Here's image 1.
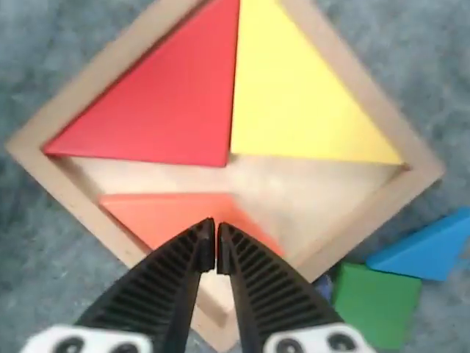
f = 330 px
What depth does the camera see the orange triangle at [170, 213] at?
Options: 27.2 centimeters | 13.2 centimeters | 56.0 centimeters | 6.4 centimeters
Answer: 13.2 centimeters
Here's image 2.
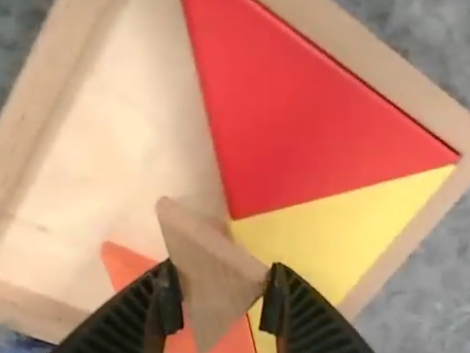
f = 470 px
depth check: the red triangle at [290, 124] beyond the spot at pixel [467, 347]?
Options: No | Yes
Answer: No
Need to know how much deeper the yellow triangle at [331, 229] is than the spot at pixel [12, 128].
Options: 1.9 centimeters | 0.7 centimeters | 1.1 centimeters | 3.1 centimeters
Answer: 3.1 centimeters
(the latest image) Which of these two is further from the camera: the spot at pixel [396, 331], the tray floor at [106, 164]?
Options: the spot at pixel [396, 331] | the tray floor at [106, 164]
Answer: the spot at pixel [396, 331]
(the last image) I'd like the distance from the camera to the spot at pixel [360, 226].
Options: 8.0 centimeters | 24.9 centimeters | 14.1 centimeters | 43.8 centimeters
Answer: 14.1 centimeters
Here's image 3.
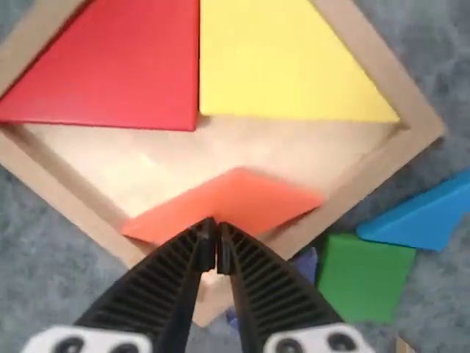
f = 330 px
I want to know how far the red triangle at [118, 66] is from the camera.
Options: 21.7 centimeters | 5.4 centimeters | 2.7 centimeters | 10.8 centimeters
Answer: 10.8 centimeters
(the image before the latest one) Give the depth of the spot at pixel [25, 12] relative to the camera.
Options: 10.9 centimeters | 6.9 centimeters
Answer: 10.9 centimeters
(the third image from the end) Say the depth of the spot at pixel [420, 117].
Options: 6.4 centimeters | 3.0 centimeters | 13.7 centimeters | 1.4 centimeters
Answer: 13.7 centimeters
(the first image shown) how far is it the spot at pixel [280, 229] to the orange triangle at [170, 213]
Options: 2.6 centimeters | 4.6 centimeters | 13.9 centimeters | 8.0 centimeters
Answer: 4.6 centimeters
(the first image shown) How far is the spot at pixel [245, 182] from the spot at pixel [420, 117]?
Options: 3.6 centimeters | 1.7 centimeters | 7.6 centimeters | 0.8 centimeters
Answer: 7.6 centimeters
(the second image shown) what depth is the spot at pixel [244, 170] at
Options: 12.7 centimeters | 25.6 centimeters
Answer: 12.7 centimeters
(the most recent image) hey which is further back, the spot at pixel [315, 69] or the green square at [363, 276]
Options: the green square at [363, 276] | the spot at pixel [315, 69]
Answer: the green square at [363, 276]
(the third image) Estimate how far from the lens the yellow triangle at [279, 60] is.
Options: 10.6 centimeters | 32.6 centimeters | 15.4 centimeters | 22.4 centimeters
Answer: 10.6 centimeters
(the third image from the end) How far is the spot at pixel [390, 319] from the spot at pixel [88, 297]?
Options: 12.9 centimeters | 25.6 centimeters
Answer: 12.9 centimeters
